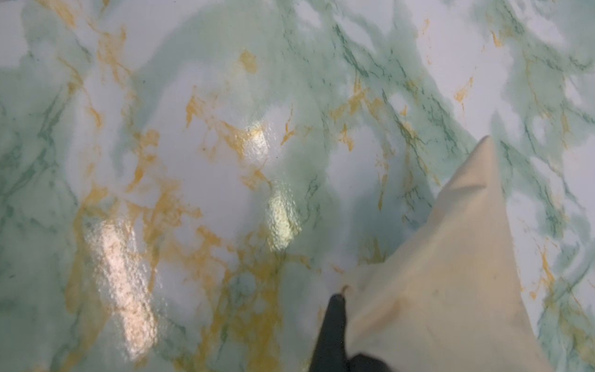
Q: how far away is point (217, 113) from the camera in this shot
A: 135 millimetres.
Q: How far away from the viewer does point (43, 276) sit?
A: 127 millimetres.
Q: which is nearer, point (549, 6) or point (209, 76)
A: Point (209, 76).
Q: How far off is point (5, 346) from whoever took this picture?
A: 126 millimetres.
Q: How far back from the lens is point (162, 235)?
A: 132 millimetres.
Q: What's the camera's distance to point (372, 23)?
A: 146 millimetres.
